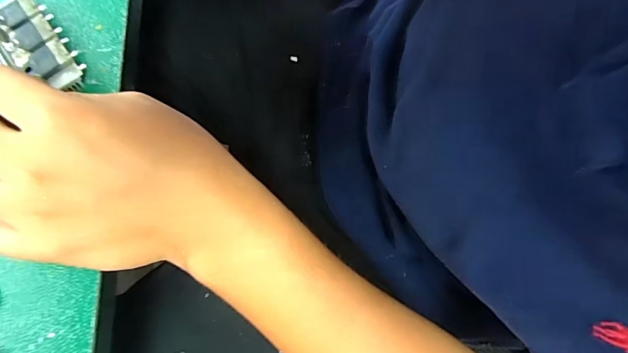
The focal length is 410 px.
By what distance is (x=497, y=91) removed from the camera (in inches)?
10.10

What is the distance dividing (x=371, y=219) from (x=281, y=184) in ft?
0.323

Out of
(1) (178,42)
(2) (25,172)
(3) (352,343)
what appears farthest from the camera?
(1) (178,42)

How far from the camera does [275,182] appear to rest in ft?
1.373

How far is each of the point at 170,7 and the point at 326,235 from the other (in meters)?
0.287

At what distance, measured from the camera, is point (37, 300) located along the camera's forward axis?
0.185 metres

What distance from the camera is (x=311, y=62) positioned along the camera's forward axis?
425mm

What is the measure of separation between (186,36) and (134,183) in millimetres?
297

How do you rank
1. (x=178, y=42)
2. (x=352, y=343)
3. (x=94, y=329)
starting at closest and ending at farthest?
1. (x=94, y=329)
2. (x=352, y=343)
3. (x=178, y=42)

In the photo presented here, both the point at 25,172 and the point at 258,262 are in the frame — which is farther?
the point at 258,262

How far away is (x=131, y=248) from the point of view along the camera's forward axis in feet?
0.591

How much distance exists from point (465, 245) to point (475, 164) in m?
0.052

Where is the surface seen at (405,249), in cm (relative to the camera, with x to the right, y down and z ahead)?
(7.9, 6.3, 36.7)

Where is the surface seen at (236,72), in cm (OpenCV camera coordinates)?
(-8.3, -11.0, 42.5)

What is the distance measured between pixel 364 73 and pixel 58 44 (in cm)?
24.3

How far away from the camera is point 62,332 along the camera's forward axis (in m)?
0.181

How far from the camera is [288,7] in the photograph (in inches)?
17.32

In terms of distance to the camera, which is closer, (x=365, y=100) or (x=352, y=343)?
(x=352, y=343)

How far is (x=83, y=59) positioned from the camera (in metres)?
0.218

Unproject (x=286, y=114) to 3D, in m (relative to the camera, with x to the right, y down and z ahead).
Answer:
(-0.030, -0.066, 0.431)

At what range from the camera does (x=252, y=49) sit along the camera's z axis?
426 mm

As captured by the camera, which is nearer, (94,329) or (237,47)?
(94,329)

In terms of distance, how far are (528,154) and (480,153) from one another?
3.2 centimetres
